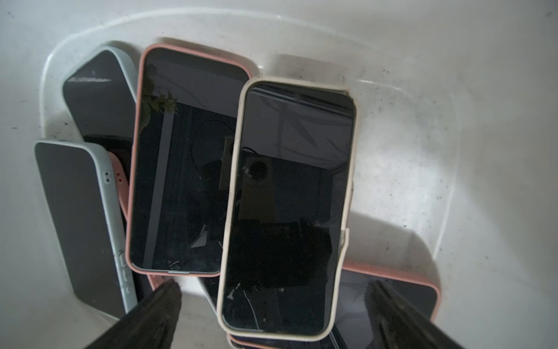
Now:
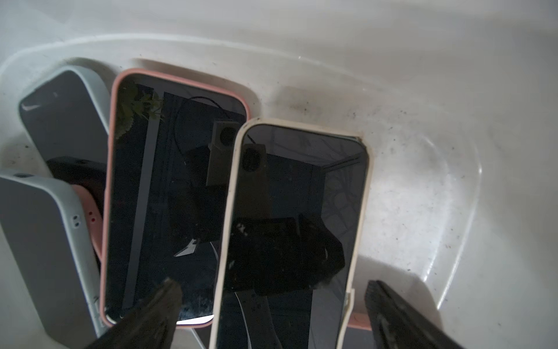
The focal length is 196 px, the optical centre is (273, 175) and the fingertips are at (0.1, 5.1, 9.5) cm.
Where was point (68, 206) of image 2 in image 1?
[101, 163]
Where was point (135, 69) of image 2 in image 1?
[158, 43]
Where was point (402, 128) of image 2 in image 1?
[387, 88]
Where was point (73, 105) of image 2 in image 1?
[108, 83]
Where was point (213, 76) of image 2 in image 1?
[221, 50]
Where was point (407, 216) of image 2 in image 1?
[399, 172]
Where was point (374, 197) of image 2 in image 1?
[366, 155]
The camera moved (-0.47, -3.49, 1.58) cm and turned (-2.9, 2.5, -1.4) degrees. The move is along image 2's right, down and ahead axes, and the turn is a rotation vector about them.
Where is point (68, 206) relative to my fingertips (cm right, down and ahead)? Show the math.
In image 1: (101, 163)
Lens distortion: small
Corrected for the turn = (101, 163) rotated by (2.9, -2.5, 1.4) degrees = (85, 148)
Shift in y = 148 - 206 = -58 px
Pixels from centre = 148 - 175 = -27 px
Depth = (focal length · move down - pixels from centre · move ahead) / shift = (196 · (-3.49) - (-27) · 1.58) / (-58) = (-684.04 - (-42.66)) / (-58) = -641.38 / (-58) = 11.1 cm
Right of the camera ≈ -11.6 cm
Down from the camera ≈ 1.6 cm
From the fingertips = (right, down, depth) - fingertips = (-11.6, 1.6, 11.1) - (0.1, 5.1, 9.5) = (-11.7, -3.5, 1.6) cm
Between the fingers? no
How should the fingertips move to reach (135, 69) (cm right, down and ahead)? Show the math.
In image 1: (158, 43)
Lens distortion: small, but non-square pixels can throw off triangulation
Depth by eye ≈ 10.3 cm
Right of the camera ≈ -7.2 cm
Down from the camera ≈ -5.2 cm
From the fingertips = (right, down, depth) - fingertips = (-7.2, -5.2, 10.3) - (0.1, 5.1, 9.5) = (-7.3, -10.3, 0.8) cm
Between the fingers? no
